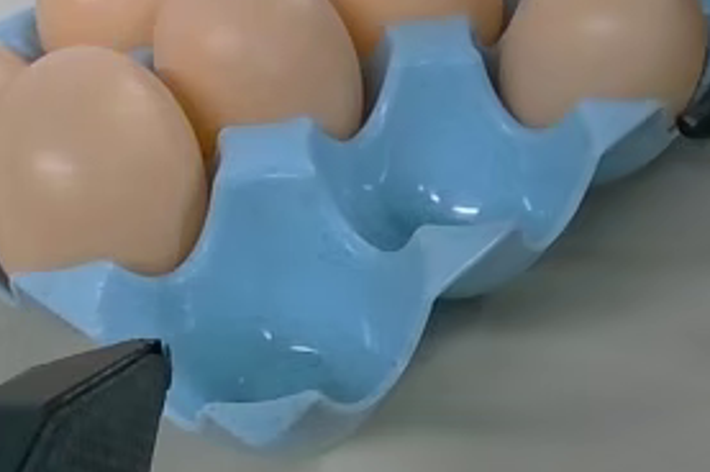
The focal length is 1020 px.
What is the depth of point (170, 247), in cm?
17.8
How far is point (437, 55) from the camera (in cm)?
19.0
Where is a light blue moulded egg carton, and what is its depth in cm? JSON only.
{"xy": [290, 324], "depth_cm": 17.5}
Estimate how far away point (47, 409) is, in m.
0.075
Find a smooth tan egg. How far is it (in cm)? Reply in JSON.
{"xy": [90, 160], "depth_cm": 17.3}
